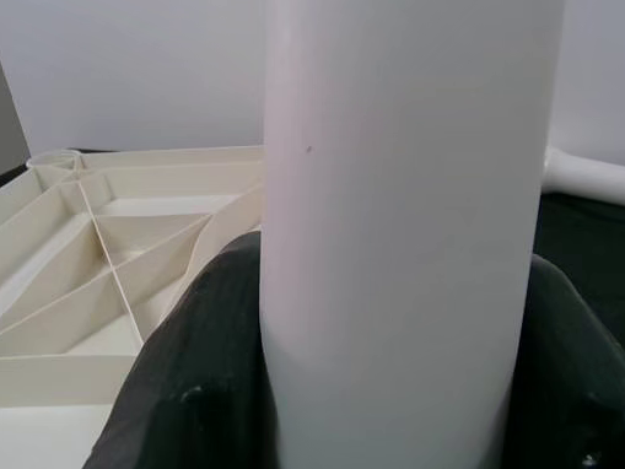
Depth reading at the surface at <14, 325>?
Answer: about 263 millimeters
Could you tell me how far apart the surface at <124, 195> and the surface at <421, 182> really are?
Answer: about 438 millimeters
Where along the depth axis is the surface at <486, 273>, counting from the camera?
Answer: about 57 millimeters
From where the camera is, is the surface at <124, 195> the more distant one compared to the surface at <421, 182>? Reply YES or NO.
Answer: YES
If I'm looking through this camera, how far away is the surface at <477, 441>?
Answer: about 61 millimeters
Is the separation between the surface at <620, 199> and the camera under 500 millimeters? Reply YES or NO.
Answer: YES
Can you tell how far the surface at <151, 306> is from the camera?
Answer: about 321 millimeters
